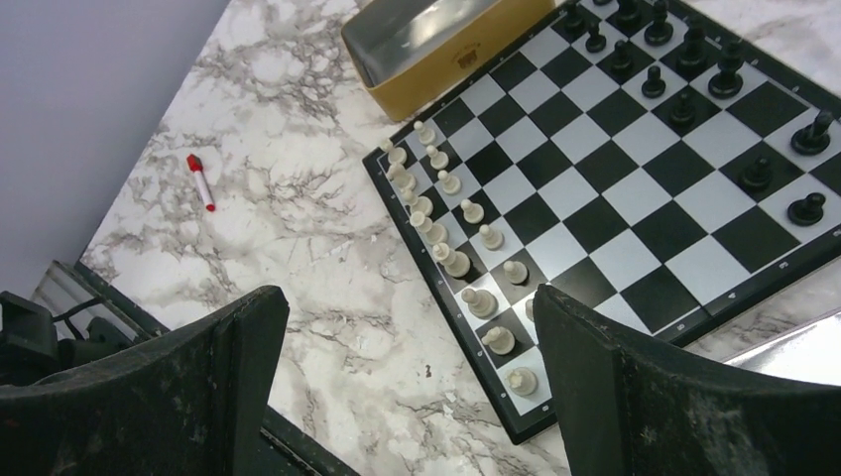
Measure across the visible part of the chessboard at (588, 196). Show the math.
True size ~ 28.1 cm
Edge pixels: (432, 289), (797, 73)
Size in pixels = sqrt((797 - 432)**2 + (289 - 73)**2) = 424 px
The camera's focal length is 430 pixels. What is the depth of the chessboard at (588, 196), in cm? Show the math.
Distance from the camera = focal length * true size / size in pixels = 430 * 28.1 / 424 = 28.5 cm
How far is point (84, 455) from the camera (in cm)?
6.2
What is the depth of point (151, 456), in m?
0.076
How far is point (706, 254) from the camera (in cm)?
26.1
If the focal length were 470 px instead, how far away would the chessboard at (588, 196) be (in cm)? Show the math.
Distance from the camera = focal length * true size / size in pixels = 470 * 28.1 / 424 = 31.1 cm
